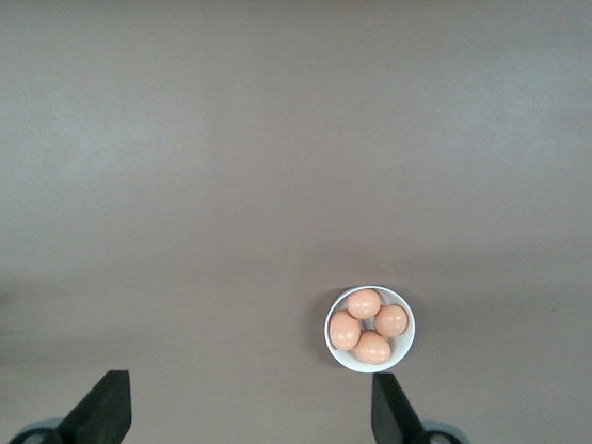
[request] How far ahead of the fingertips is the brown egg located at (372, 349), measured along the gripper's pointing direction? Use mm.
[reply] 351 millimetres
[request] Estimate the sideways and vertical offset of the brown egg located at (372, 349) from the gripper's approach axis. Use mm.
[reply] 131 millimetres to the right; 134 millimetres down
